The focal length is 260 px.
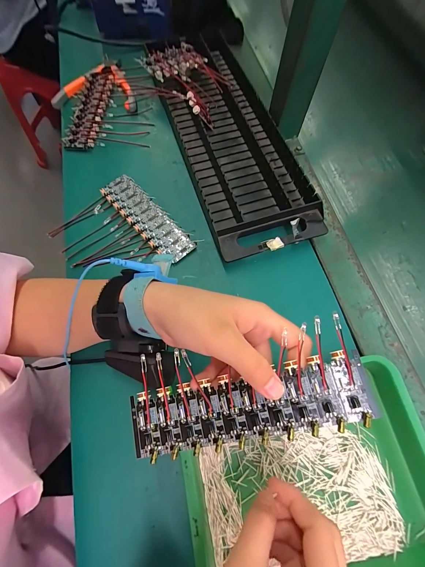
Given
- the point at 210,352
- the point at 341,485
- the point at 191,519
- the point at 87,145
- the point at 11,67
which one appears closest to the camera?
the point at 210,352

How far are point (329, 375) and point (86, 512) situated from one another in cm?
25.5

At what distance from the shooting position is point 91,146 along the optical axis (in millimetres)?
400

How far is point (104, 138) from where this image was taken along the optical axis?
396mm

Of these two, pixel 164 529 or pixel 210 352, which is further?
pixel 164 529

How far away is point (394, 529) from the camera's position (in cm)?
22.3

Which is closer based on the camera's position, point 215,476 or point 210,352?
point 210,352

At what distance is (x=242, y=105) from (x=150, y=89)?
0.150m

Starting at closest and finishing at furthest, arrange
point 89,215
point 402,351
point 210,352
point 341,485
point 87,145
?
point 210,352 < point 341,485 < point 402,351 < point 89,215 < point 87,145

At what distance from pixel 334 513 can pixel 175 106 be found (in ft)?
1.684

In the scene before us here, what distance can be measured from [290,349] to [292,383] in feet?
0.075

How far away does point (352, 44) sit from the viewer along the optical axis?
1.105 feet

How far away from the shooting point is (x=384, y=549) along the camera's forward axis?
218 millimetres

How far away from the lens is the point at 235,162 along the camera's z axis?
0.375 m

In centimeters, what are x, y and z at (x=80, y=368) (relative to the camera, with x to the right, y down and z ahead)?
(-13.9, 8.9, 27.5)

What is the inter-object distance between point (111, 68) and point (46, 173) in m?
2.079

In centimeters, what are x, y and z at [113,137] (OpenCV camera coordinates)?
(-15.2, -22.4, 40.0)

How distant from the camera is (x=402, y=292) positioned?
0.321 metres

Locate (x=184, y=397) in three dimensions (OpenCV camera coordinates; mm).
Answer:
(-20, 83, 188)

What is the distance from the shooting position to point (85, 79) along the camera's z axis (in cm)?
44.4

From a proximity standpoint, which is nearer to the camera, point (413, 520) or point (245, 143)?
point (413, 520)

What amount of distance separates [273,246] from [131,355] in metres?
0.194

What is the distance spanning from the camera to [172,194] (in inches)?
14.57
